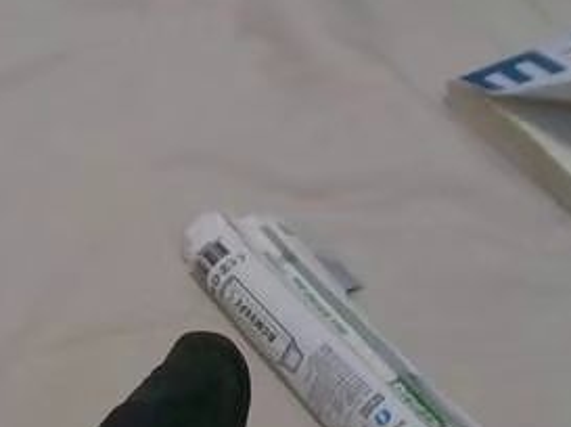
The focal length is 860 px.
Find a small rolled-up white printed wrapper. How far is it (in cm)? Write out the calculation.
Pixel: (333, 363)
Edge pixels: (301, 403), (376, 333)
Apparent span = sqrt((376 - 301)**2 + (403 - 333)**2) = 103 px
True span ~ 3.3 cm
Distance = focal length * true span / apparent span = 860 * 3.3 / 103 = 27.6 cm
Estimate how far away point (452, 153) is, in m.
0.34
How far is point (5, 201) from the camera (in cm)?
34.5
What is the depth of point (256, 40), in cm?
40.9
